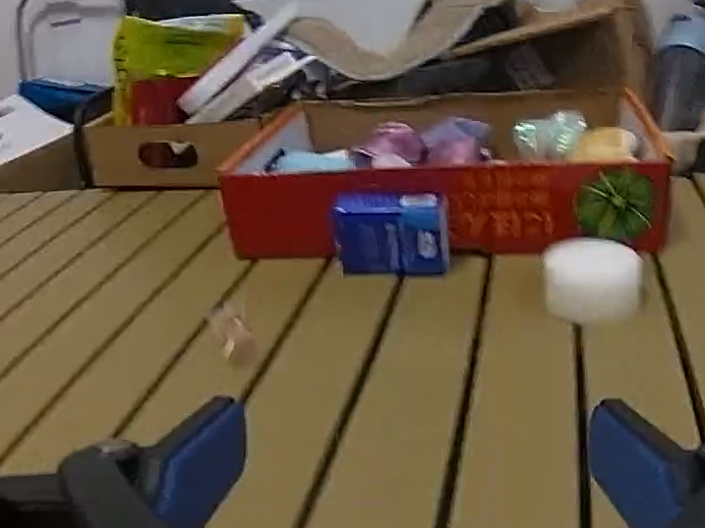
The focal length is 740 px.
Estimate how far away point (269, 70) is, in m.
0.709
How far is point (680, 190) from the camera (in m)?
0.605
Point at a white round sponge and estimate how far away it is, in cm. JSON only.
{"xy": [592, 282], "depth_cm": 41.5}
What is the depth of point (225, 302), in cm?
48.5
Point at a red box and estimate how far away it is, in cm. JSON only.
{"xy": [310, 218], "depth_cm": 52.1}
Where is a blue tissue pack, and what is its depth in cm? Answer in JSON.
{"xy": [393, 235], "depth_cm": 48.6}
